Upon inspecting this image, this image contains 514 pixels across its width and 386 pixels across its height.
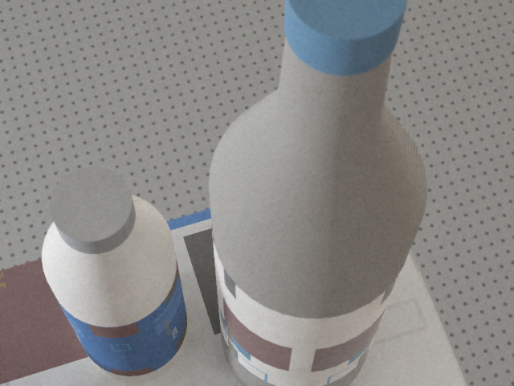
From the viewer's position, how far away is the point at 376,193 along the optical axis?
31.9 cm

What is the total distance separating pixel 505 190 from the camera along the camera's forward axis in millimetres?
1577

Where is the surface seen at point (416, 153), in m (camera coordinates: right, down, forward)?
(0.055, -0.014, 0.350)

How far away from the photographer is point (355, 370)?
19.20 inches

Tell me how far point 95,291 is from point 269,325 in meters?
0.069

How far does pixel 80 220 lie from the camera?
0.372 metres

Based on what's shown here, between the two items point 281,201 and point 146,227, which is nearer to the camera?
point 281,201

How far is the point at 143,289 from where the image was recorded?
40.7 centimetres

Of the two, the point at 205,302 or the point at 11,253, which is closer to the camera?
the point at 205,302

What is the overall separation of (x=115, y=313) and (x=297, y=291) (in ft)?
0.312

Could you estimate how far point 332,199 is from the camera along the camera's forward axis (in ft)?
1.027

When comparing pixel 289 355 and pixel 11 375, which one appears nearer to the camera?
pixel 289 355

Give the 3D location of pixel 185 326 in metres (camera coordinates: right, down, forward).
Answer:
(-0.035, 0.066, 0.505)

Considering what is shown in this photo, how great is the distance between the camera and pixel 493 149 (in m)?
1.605

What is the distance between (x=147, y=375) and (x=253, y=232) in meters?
0.195

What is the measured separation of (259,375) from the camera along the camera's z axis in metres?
0.471

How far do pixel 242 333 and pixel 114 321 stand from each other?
2.11 inches
